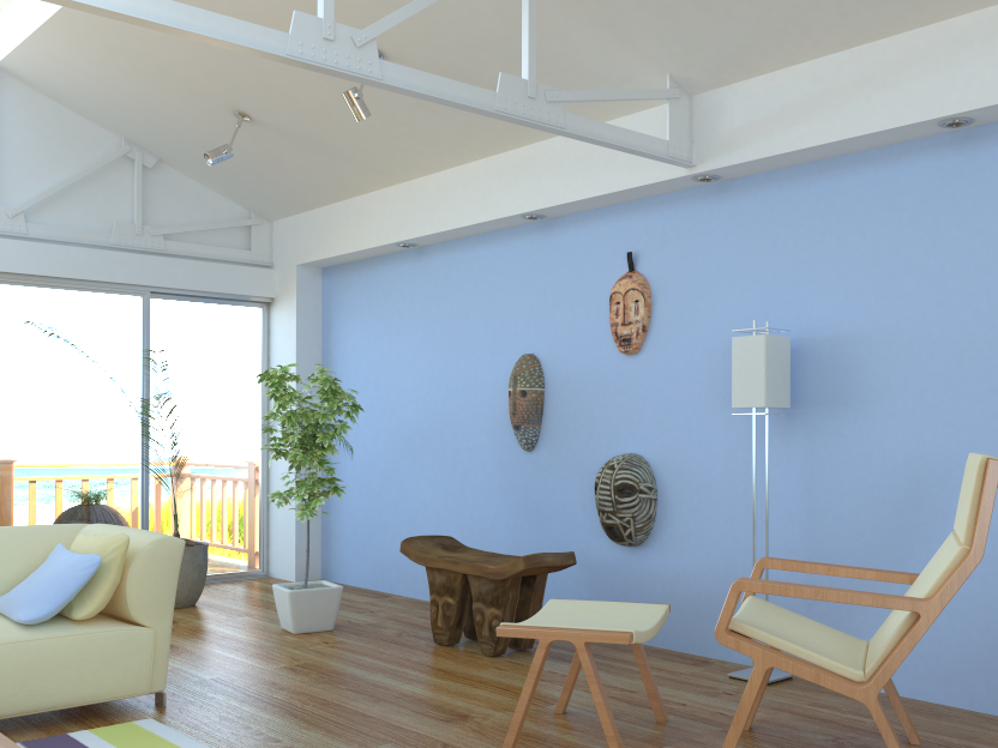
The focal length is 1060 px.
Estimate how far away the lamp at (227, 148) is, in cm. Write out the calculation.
Endpoints: (247, 114), (208, 166)
Physical size ~ 37.5 cm
Size in pixels = sqrt((247 - 208)**2 + (166 - 114)**2) = 65 px
Distance from the camera = focal length * physical size / size in pixels = 1060 * 37.5 / 65 = 611.5 cm
